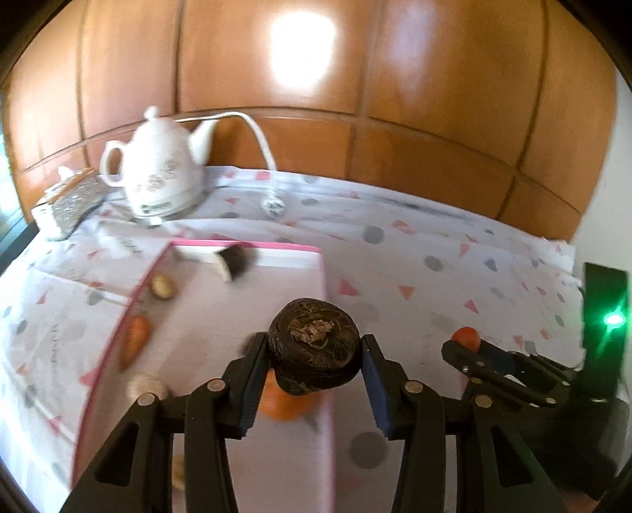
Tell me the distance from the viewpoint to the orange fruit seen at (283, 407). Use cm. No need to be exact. 14 centimetres.
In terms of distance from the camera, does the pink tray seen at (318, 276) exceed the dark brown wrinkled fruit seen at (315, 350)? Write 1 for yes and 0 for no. 1
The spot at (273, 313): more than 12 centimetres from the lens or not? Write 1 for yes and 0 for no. 1
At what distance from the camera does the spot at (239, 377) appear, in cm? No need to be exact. That's 8 centimetres.
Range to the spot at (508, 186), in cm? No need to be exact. 40 centimetres from the camera.
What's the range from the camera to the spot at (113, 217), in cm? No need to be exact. Somewhere near 35 centimetres.
